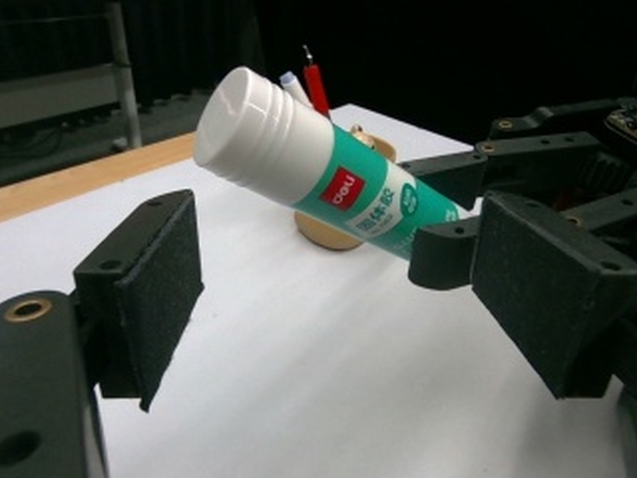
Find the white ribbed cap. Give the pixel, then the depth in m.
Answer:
(247, 124), 0.092 m

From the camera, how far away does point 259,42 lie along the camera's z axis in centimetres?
154.0

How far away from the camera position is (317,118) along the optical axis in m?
0.105

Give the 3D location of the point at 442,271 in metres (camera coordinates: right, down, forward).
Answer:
(0.038, 0.010, 0.133)

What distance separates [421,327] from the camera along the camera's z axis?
309mm

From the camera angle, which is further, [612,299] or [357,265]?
[357,265]

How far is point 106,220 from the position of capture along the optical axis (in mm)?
385

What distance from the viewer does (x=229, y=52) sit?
2.642 metres

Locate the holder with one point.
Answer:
[327, 236]

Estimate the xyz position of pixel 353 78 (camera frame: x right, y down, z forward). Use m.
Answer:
(0.106, -0.490, 1.323)

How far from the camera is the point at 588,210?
0.456ft

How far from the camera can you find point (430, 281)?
0.136m

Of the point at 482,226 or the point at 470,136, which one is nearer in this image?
the point at 482,226

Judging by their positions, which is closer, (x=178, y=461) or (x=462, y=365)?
(x=178, y=461)

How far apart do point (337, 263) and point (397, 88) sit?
986 mm

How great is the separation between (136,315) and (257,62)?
1652 millimetres

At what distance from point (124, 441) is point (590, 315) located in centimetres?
22.9

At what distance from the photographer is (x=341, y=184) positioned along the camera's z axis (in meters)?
0.109

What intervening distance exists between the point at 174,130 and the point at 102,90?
46.4 centimetres
